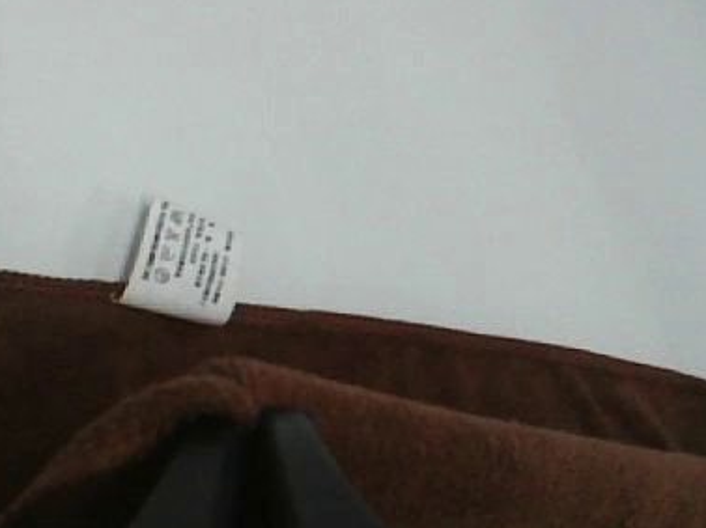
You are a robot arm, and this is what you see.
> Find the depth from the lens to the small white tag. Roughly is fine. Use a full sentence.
The small white tag lies at roughly 8 inches from the camera.
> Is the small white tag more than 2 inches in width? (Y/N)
N
